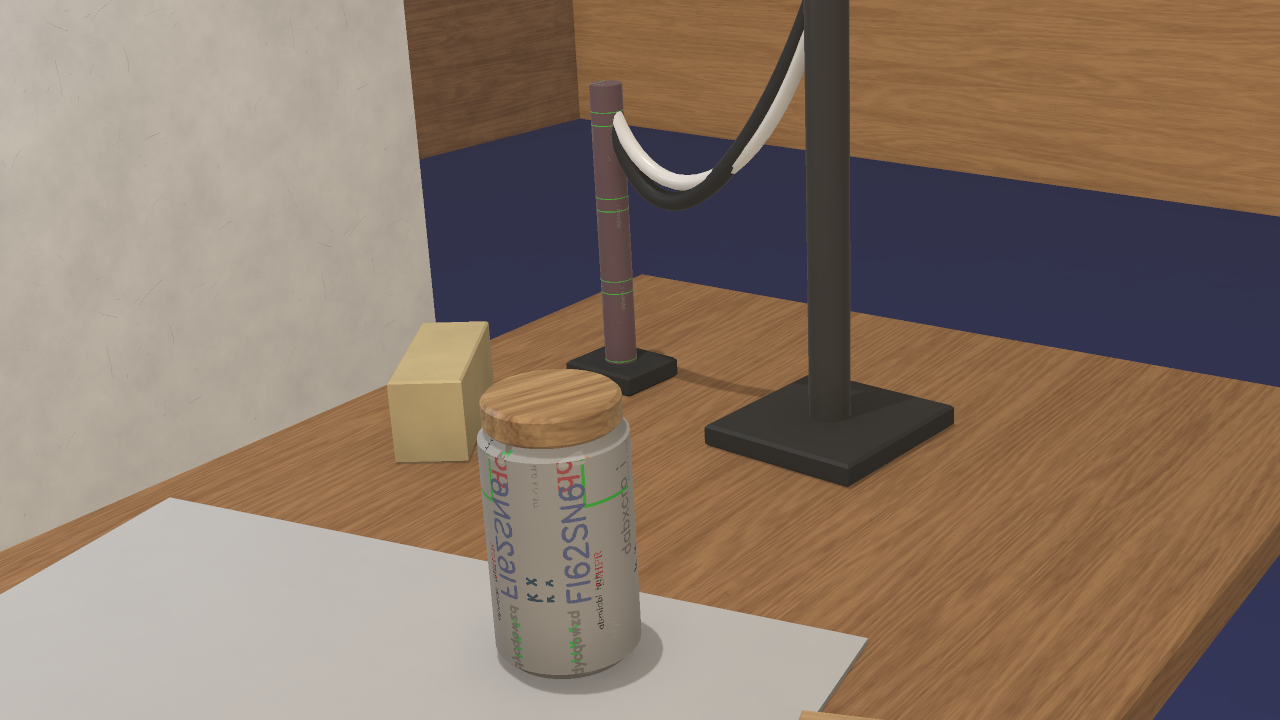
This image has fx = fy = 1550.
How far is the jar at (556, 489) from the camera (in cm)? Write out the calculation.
True span ≈ 14.5 cm
Opposite edges: (549, 369), (567, 678)
Apparent span = √((567 - 549)² + (678 - 369)²) = 310 px
Distance from the camera = focal length · true span / apparent span = 1550 · 14.5 / 310 = 72.5 cm
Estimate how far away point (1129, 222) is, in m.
3.80
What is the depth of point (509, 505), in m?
0.70
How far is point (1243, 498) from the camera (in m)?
0.88
